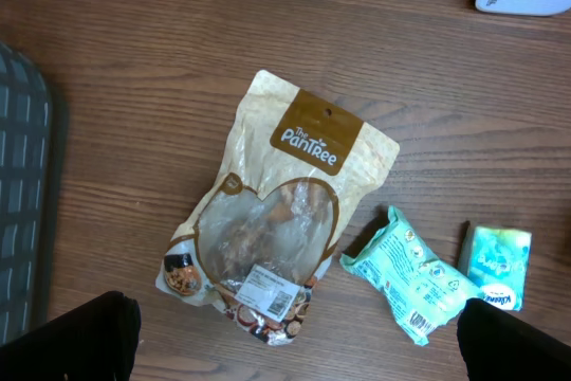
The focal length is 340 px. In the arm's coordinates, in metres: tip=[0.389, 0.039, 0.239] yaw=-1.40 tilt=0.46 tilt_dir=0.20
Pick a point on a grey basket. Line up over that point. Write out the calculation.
Grey basket: pixel (3, 98)
Where the gripper would land: (297, 229)
Gap right in the picture ≈ -0.215 m
Gap up in the picture ≈ 0.099 m
Picture right, in the arm's axes = (cos(yaw), sin(yaw)) = (cos(-1.40), sin(-1.40)) = (0.170, -0.985)
Picture up, in the arm's axes = (-sin(yaw), cos(yaw)) = (0.985, 0.170)
Move = gap right × picture right + gap up × picture up = -0.215 × (0.170, -0.985) + 0.099 × (0.985, 0.170) = (0.061, 0.229) m
Target = tip + move = (0.389, 0.039) + (0.061, 0.229) = (0.450, 0.268) m
Length of the move = √(0.061² + 0.229²) = 0.237 m
Lined up before the move (within 0.02 m)? 0.237 ≥ 0.02, so no
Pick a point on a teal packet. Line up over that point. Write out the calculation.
Teal packet: pixel (426, 290)
Where the gripper would land: (297, 229)
Gap right in the picture ≈ 0.117 m
Gap up in the picture ≈ -0.055 m
Picture right, in the arm's axes = (cos(yaw), sin(yaw)) = (cos(-1.40), sin(-1.40)) = (0.170, -0.985)
Picture up, in the arm's axes = (-sin(yaw), cos(yaw)) = (0.985, 0.170)
Move = gap right × picture right + gap up × picture up = 0.117 × (0.170, -0.985) + (-0.055) × (0.985, 0.170) = (-0.034, -0.125) m
Target = tip + move = (0.389, 0.039) + (-0.034, -0.125) = (0.355, -0.086) m
Length of the move = √((-0.034)² + (-0.125)²) = 0.130 m
Lined up before the move (within 0.02 m)? 0.130 ≥ 0.02, so no
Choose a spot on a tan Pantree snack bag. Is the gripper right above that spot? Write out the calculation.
Tan Pantree snack bag: pixel (309, 158)
Where the gripper would land: (297, 229)
Gap right in the picture ≈ 0.010 m
Gap up in the picture ≈ 0.063 m
Picture right, in the arm's axes = (cos(yaw), sin(yaw)) = (cos(-1.40), sin(-1.40)) = (0.170, -0.985)
Picture up, in the arm's axes = (-sin(yaw), cos(yaw)) = (0.985, 0.170)
Move = gap right × picture right + gap up × picture up = 0.010 × (0.170, -0.985) + 0.063 × (0.985, 0.170) = (0.064, 0.001) m
Target = tip + move = (0.389, 0.039) + (0.064, 0.001) = (0.453, 0.040) m
Length of the move = √(0.064² + 0.001²) = 0.064 m
Lined up (within 0.02 m)? 0.064 ≥ 0.02, so no
